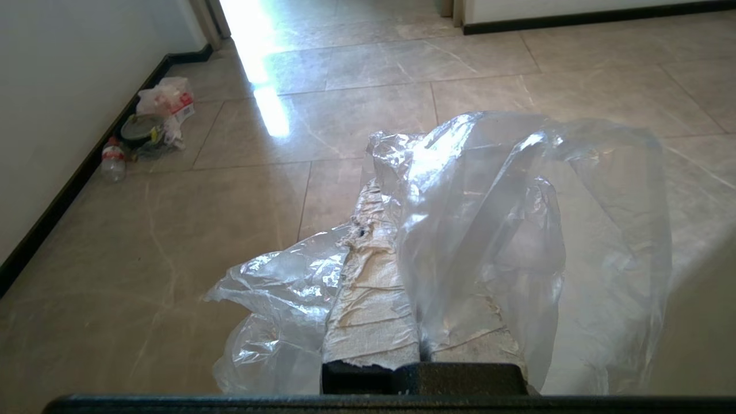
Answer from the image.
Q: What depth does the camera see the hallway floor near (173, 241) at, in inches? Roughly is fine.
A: 40 in
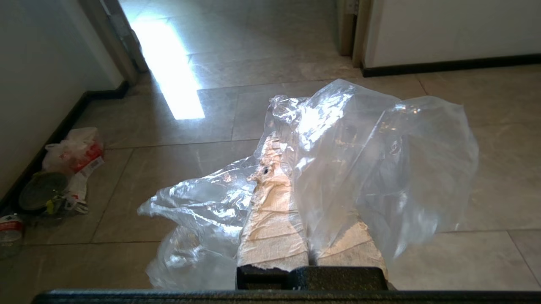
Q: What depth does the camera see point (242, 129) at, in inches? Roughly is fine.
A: 44 in
